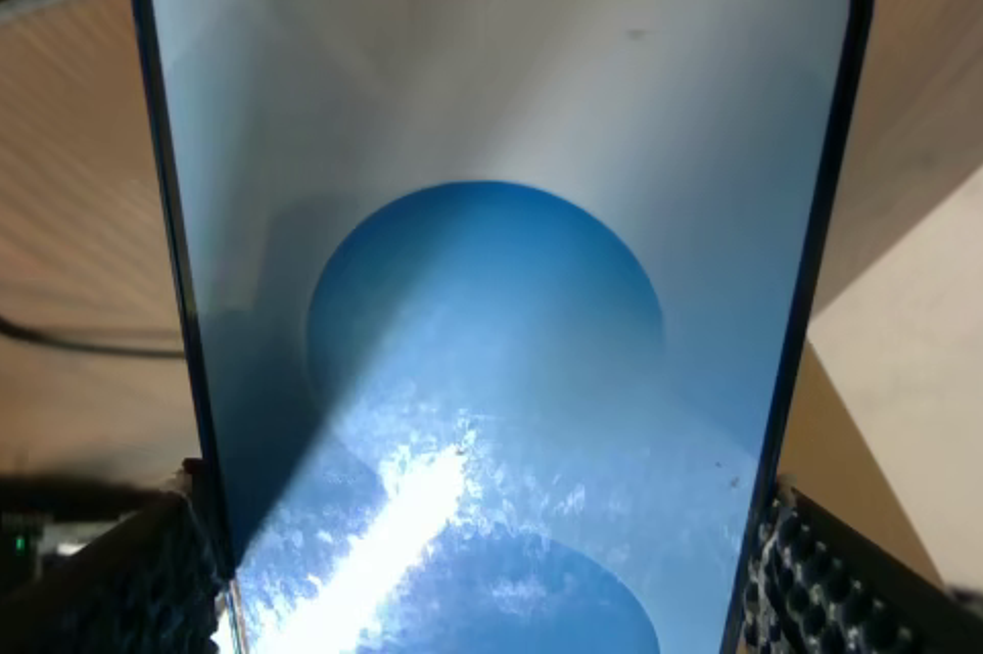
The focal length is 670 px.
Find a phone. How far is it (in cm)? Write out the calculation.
Position in the image: (501, 115)
Edges: (178, 286), (812, 286)
Apparent span = 812 - 178 = 634 px
Actual span ~ 7.7 cm
Depth = focal length * actual span / apparent span = 670 * 7.7 / 634 = 8.1 cm
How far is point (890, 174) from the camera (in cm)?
45.3
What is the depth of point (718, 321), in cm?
8.0
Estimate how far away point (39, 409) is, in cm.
35.4
